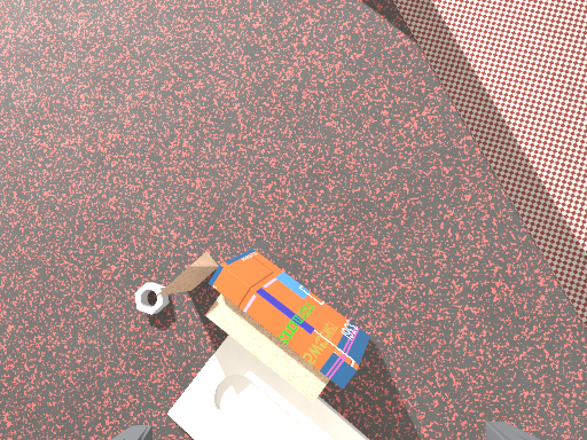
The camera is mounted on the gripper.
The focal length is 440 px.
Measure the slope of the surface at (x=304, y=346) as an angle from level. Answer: Approximately 16 degrees.
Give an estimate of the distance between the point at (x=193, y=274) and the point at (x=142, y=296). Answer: Approximately 4 inches.
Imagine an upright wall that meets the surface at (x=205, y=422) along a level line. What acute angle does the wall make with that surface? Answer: Approximately 90 degrees.
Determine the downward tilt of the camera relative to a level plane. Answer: Approximately 79 degrees.
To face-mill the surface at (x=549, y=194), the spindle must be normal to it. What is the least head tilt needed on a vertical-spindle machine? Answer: Approximately 0 degrees.
